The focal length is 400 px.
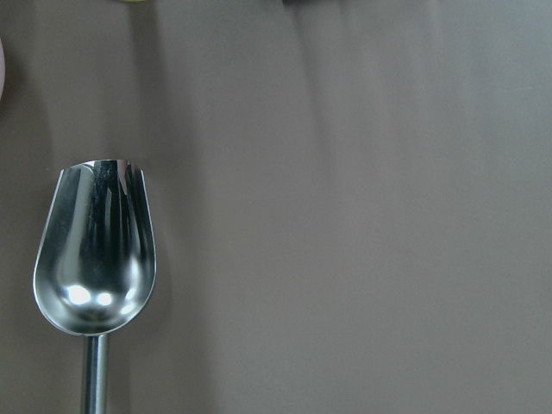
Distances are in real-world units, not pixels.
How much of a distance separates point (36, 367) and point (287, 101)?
332 millimetres

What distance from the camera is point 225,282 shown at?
0.363m

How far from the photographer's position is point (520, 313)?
371 millimetres

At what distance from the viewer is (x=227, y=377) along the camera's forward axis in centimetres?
36.2

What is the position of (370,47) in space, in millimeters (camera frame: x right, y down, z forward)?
(87, -148, 371)

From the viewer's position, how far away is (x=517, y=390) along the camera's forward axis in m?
0.369

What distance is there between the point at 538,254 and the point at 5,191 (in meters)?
0.494

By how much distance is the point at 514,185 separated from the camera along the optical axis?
373 mm

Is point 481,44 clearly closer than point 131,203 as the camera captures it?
No

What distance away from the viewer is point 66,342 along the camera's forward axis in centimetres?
35.8

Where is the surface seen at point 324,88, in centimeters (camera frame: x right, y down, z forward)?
(4.4, -10.9, 36.9)

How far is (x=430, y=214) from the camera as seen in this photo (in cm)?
37.0

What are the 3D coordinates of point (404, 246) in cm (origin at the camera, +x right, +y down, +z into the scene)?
(11.7, 3.7, 36.9)

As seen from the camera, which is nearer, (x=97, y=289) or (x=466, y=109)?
(x=97, y=289)

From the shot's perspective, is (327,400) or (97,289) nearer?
(97,289)

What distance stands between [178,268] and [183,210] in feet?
0.173

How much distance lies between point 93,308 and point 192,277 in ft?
0.276

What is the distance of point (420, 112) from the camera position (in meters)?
0.371

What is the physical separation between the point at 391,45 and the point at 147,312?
333 millimetres

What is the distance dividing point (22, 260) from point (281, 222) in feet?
0.775

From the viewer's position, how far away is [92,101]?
0.363 metres
